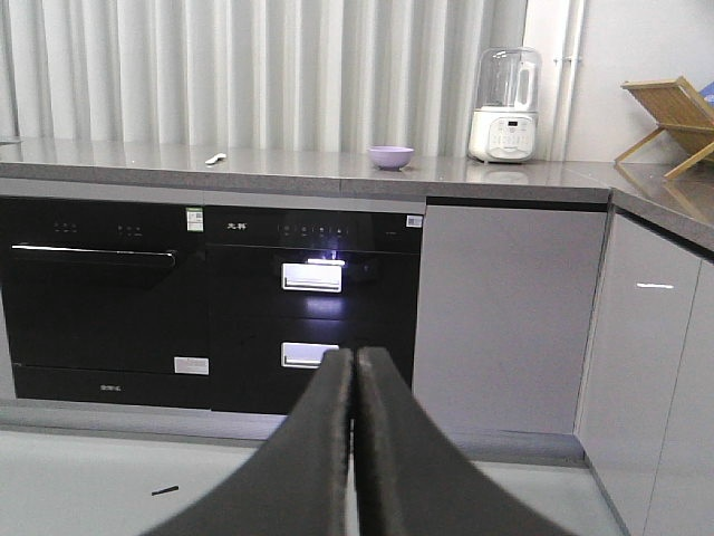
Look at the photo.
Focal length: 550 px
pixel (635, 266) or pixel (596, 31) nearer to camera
pixel (635, 266)

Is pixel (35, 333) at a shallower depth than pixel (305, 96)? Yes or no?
yes

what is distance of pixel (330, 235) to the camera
1.47 m

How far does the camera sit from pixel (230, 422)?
1.65 m

